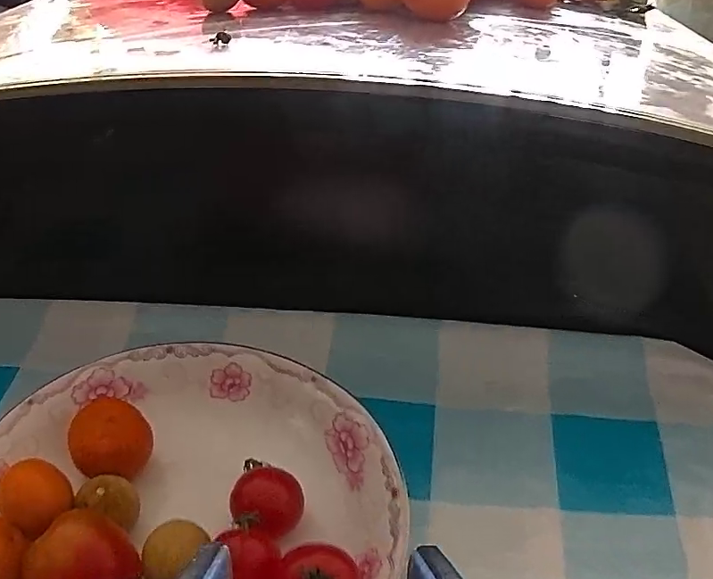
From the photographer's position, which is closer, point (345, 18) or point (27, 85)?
point (27, 85)

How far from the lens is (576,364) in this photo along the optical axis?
33.6 centimetres

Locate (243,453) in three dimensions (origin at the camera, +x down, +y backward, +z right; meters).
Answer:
(0.071, -0.279, -0.049)

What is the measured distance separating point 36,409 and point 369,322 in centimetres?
17.5

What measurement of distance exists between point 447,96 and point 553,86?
5.3 centimetres

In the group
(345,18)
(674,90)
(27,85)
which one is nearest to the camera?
(27,85)

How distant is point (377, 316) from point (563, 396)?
0.106 m

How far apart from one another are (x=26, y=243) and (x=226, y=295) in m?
0.123

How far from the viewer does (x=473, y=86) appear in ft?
0.890

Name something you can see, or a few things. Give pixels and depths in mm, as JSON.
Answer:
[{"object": "dark table", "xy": [314, 46], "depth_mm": 321}]

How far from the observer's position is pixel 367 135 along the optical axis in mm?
294

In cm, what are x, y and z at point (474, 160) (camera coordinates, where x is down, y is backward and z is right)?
(-6.0, -29.7, 5.3)

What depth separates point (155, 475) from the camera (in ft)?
0.884

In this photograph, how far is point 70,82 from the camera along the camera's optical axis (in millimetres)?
283

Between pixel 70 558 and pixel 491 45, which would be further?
pixel 491 45

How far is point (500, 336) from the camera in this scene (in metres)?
0.346

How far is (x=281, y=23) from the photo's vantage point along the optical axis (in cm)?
37.9

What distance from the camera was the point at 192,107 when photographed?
0.292 m
